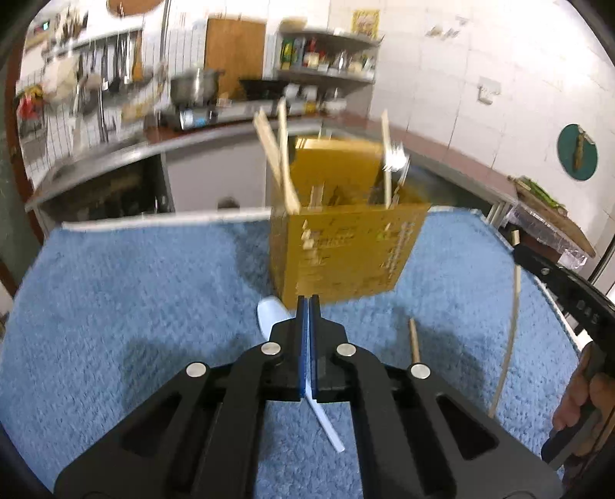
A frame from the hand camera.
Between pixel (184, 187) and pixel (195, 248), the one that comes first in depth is pixel (195, 248).
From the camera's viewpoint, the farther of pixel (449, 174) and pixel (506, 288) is pixel (449, 174).
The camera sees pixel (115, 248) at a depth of 28.5cm.
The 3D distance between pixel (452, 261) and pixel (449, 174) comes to 71.1cm.
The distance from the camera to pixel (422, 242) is 39.2cm.
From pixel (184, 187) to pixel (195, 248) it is 75.7cm.
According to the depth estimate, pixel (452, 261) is 36.1cm from the camera.
